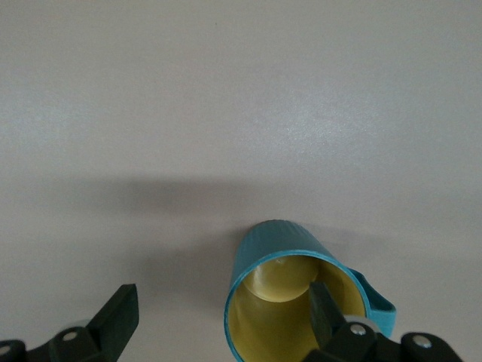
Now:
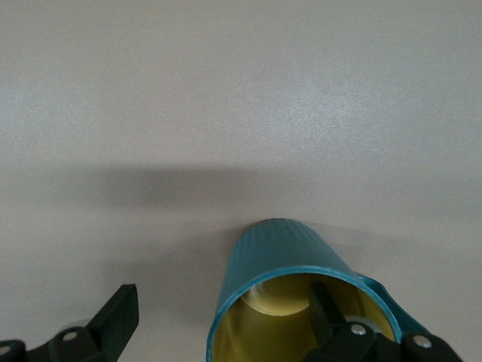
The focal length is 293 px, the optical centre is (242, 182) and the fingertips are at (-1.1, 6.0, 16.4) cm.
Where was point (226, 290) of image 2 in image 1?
[234, 281]
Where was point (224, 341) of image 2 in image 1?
[233, 322]
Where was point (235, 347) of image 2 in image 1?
[242, 327]
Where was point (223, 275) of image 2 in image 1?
[229, 268]
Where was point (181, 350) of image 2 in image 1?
[195, 332]
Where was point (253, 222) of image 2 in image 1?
[256, 222]
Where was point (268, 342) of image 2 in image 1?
[270, 324]
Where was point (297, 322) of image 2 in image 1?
[295, 308]
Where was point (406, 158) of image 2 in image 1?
[383, 171]
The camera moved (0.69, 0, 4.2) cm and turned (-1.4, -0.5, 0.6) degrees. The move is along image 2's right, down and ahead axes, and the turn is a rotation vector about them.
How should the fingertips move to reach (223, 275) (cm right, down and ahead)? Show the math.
In image 1: (229, 268)
Lens distortion: small
With the camera's turn undone = (229, 268) rotated by (1.4, 0.5, -0.6) degrees = (232, 260)
Parallax in y = 260 - 275 = -15 px
Pixels from centre = 260 - 182 = 78 px
Depth = (focal length · move down - pixels from centre · move ahead) / parallax = (293 · 0 - 78 · 4.2) / (-15) = (0 - 327.6) / (-15) = -327.6 / (-15) = 21.8 cm
Right of the camera = (x - centre x) · depth / focal length = (223 - 242) · 21.8 / 293 = -1.4 cm
Down from the camera = (y - centre y) · depth / focal length = (275 - 182) · 21.8 / 293 = 6.9 cm
From the fingertips = (right, down, depth) - fingertips = (-1.4, 6.9, 21.8) - (-1.1, 6.0, 16.4) = (-0.3, 0.9, 5.4) cm
If I closed now, would that point be between the fingertips? no
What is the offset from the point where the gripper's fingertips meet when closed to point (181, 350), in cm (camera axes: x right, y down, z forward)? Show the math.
In image 1: (195, 332)
Lens distortion: small
With the camera's turn undone = (195, 332) rotated by (1.4, 0.5, -0.6) degrees = (200, 323)
Parallax in y = 323 - 350 = -27 px
Pixels from centre = 323 - 182 = 141 px
Depth = (focal length · move down - pixels from centre · move ahead) / parallax = (293 · 0 - 141 · 4.2) / (-27) = (0 - 592.2) / (-27) = -592.2 / (-27) = 21.9 cm
Right of the camera = (x - centre x) · depth / focal length = (181 - 242) · 21.9 / 293 = -4.6 cm
Down from the camera = (y - centre y) · depth / focal length = (350 - 182) · 21.9 / 293 = 12.6 cm
From the fingertips = (right, down, depth) - fingertips = (-4.6, 12.6, 21.9) - (-1.1, 6.0, 16.4) = (-3.5, 6.6, 5.5) cm
If I closed now, would that point be between the fingertips? no
